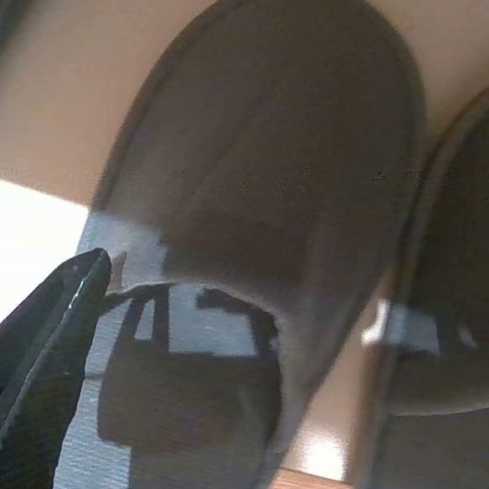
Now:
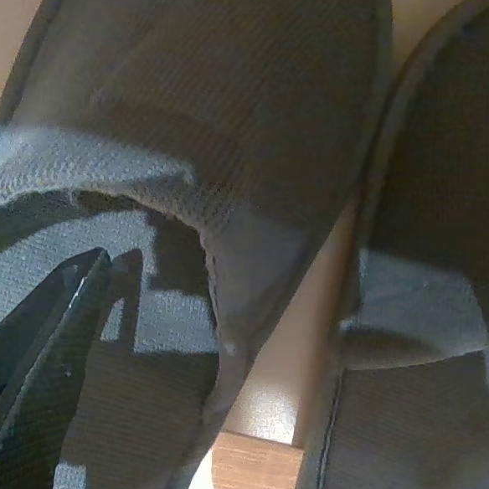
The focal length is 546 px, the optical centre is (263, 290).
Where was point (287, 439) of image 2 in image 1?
[337, 476]
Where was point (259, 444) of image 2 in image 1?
[308, 478]
